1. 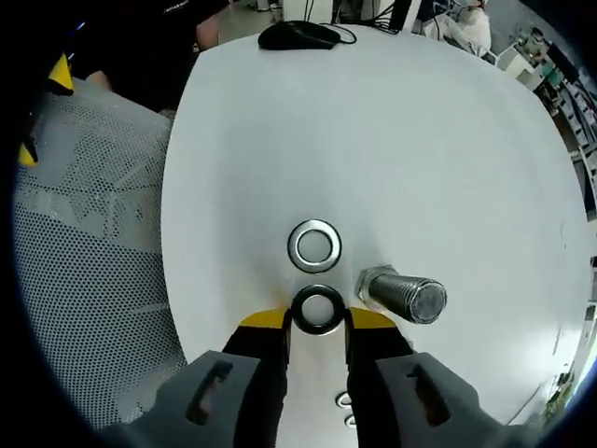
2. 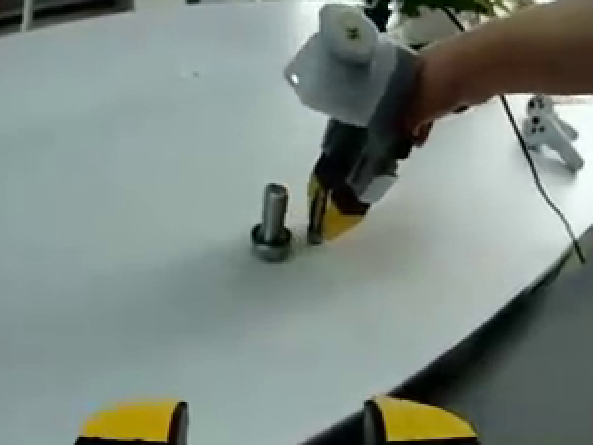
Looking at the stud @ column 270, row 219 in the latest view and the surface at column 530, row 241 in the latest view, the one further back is the surface at column 530, row 241 in the latest view.
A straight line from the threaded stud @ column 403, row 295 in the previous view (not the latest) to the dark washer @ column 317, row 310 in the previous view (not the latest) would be 7.1 cm long.
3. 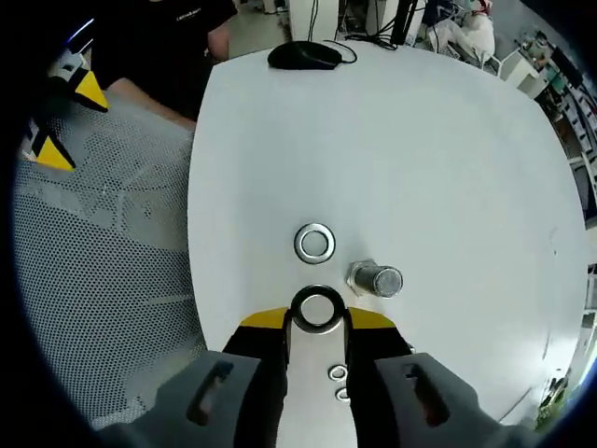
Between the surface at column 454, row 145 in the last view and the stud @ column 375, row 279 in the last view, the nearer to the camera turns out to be the stud @ column 375, row 279 in the last view.
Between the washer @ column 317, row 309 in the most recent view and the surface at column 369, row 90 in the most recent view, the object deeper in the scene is the surface at column 369, row 90 in the most recent view.
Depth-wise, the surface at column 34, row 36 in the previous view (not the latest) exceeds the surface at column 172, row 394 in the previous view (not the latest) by 60.1 cm.
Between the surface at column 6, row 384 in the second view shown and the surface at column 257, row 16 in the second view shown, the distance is 108.9 cm.
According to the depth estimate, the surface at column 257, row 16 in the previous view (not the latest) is 106.6 cm from the camera.
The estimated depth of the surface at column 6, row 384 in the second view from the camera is 23.8 cm.
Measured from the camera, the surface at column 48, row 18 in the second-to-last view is 353.0 cm away.
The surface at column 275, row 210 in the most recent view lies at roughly 18.5 cm from the camera.
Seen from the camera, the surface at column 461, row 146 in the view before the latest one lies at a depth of 60.3 cm.
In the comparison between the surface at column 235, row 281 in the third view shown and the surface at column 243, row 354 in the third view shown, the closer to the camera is the surface at column 243, row 354 in the third view shown.
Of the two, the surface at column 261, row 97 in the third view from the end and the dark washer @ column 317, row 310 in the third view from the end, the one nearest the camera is the dark washer @ column 317, row 310 in the third view from the end.
